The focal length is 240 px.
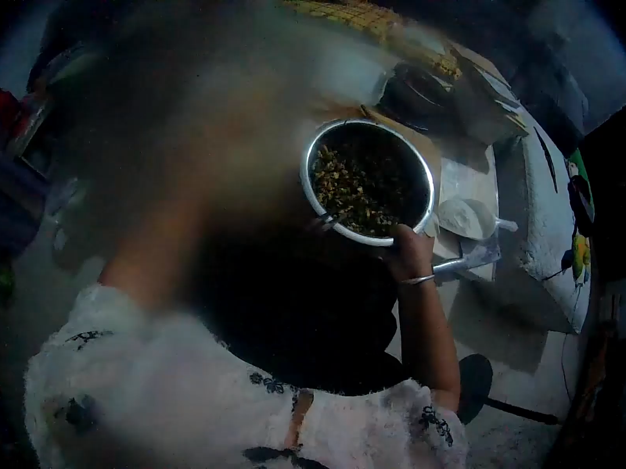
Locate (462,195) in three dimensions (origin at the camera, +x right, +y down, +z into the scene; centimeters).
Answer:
(41.6, -11.2, 57.2)

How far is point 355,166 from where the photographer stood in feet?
1.57

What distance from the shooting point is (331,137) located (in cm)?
48.4

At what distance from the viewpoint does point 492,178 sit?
0.62 metres

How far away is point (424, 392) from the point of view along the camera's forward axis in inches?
8.07

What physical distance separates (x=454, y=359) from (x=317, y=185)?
14.42 inches

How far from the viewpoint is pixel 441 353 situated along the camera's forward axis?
0.944ft

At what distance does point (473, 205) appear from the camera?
53.6cm

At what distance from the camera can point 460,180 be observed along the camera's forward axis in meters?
0.59

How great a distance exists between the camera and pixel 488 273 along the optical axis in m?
0.52

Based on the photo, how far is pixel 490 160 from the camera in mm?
648

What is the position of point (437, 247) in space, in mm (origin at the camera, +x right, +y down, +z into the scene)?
(287, 27, 504)

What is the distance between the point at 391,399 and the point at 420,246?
0.34 meters

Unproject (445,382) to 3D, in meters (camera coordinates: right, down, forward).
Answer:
(0.203, 0.221, 0.274)
